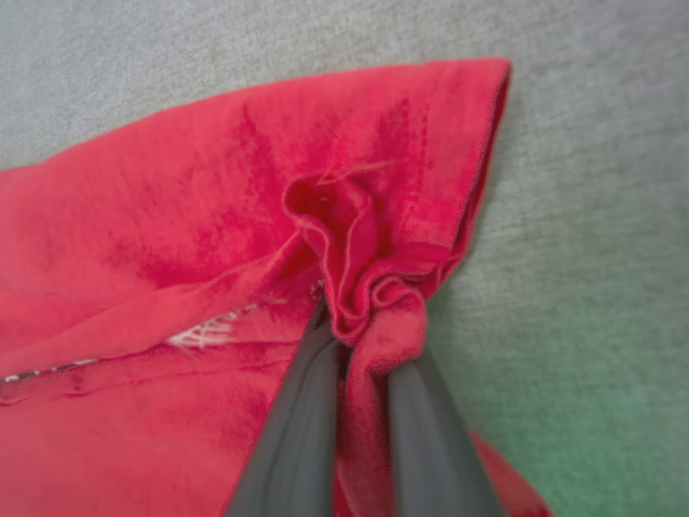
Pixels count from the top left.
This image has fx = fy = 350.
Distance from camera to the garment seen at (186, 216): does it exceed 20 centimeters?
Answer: no
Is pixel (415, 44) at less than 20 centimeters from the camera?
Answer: yes
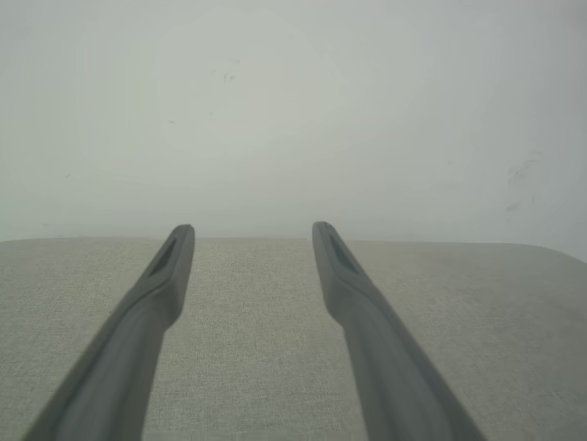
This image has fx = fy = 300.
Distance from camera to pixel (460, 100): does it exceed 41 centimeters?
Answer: yes
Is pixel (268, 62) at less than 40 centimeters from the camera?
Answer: no
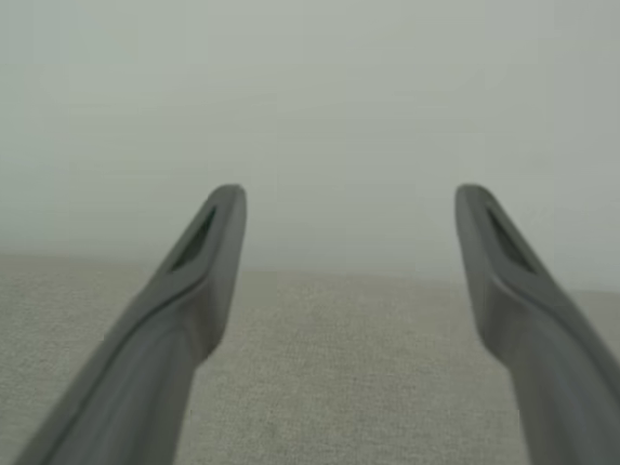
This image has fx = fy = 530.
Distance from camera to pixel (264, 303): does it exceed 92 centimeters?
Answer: no
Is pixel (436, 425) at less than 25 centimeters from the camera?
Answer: no
